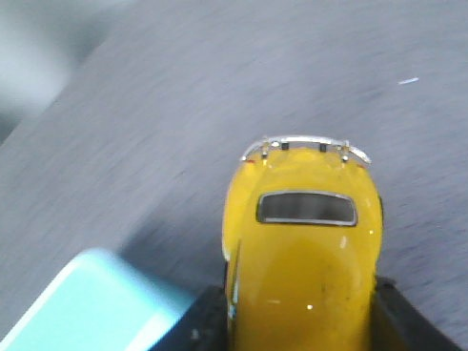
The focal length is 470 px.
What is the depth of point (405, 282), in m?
0.293
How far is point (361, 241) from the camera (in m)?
0.112
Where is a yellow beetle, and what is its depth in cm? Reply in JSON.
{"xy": [302, 218], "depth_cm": 11.3}
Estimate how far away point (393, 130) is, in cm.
32.1
